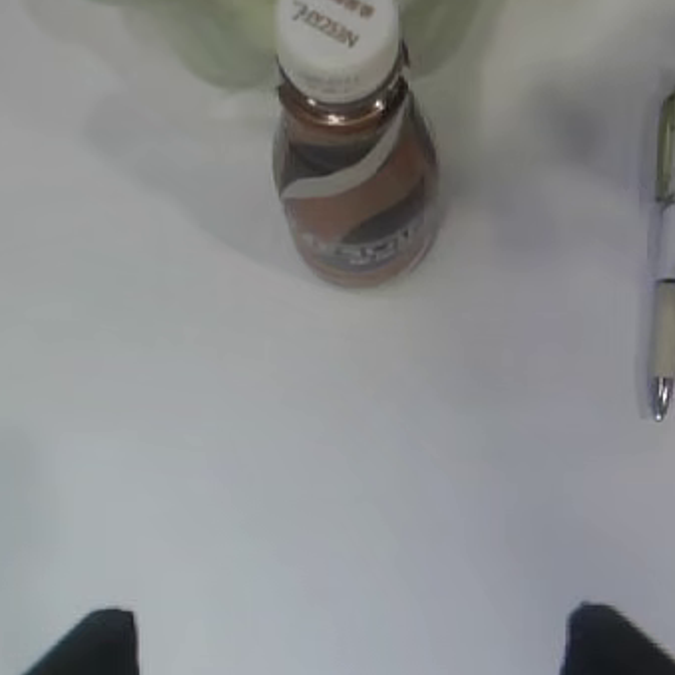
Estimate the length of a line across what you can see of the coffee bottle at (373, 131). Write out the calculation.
Physical span ≈ 4.9 cm
Opposite edges: (275, 131), (429, 131)
Apparent span = 429 − 275 = 154 px
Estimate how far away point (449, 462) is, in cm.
38.9
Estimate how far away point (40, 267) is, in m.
0.414
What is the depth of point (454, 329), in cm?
39.7
